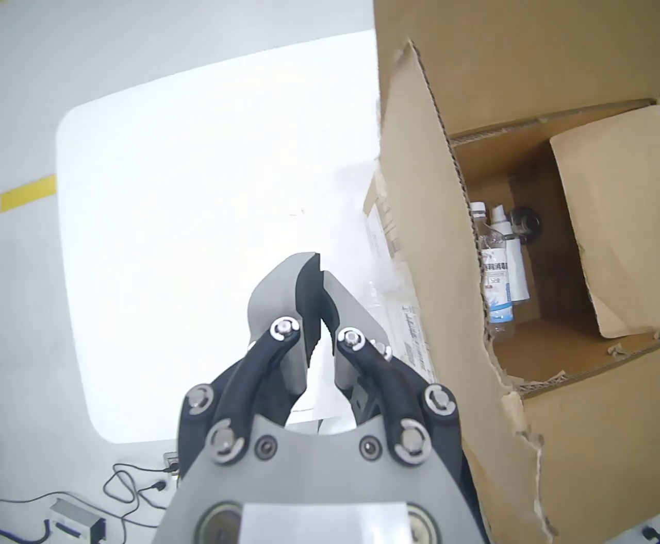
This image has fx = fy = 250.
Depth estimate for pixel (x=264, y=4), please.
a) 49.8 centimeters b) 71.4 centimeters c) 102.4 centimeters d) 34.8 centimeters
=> c)
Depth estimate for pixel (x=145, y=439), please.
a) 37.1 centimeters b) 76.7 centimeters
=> a)
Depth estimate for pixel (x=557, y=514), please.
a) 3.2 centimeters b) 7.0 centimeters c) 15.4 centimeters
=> c)
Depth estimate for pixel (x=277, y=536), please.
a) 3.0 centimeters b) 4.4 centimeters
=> b)
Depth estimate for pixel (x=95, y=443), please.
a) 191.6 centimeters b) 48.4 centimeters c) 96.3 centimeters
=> c)
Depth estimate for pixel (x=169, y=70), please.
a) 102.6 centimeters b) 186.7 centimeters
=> a)
